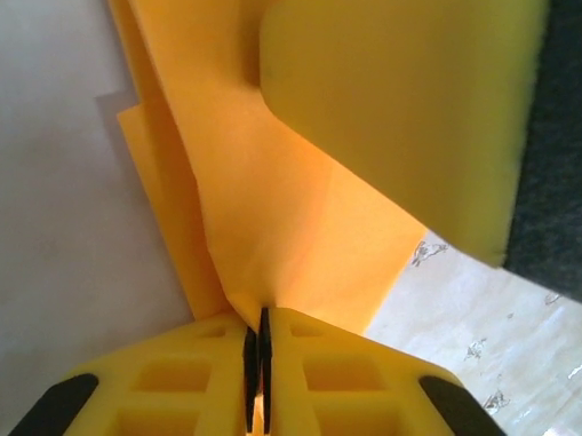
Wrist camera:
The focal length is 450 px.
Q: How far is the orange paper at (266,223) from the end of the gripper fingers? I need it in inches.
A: 1.0
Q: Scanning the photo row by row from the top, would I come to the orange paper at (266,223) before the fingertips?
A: yes
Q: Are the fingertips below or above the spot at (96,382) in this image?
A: above
